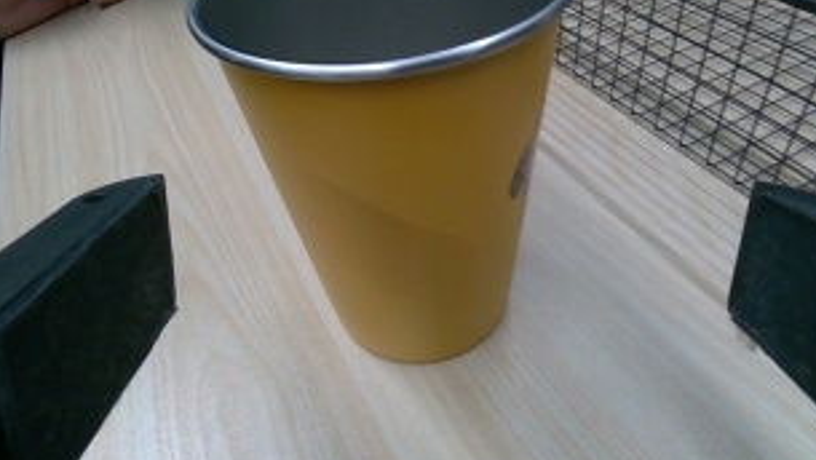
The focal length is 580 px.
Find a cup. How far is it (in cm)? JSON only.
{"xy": [375, 22], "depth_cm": 17.6}
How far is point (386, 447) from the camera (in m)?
0.159
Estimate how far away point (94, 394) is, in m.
0.072
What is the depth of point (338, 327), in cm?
19.1
